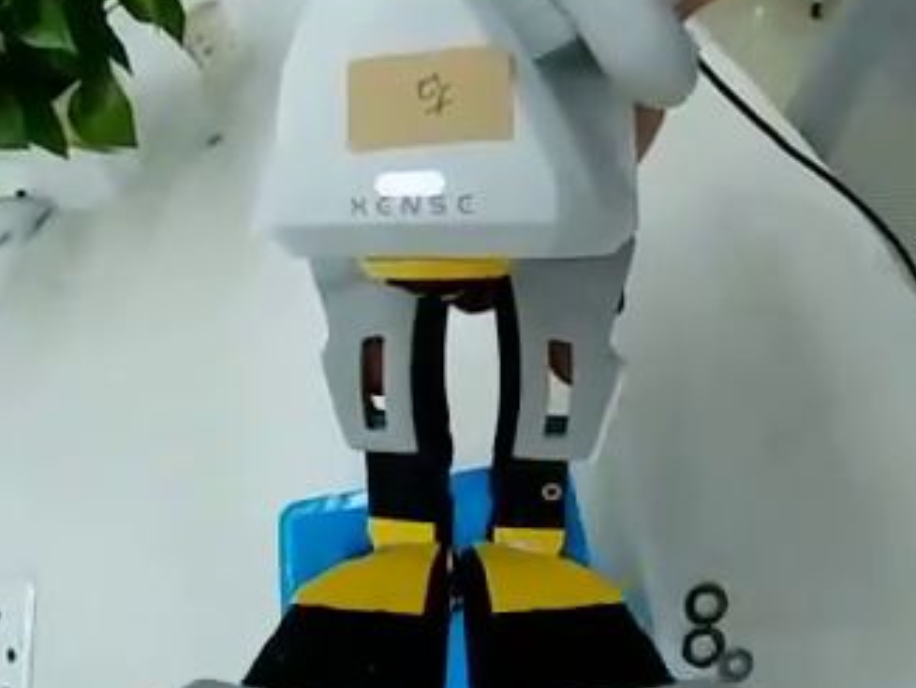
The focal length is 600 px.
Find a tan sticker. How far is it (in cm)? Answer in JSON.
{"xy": [436, 94], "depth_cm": 8.6}
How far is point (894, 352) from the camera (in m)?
0.258
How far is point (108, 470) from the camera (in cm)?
32.5
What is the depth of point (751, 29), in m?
1.845
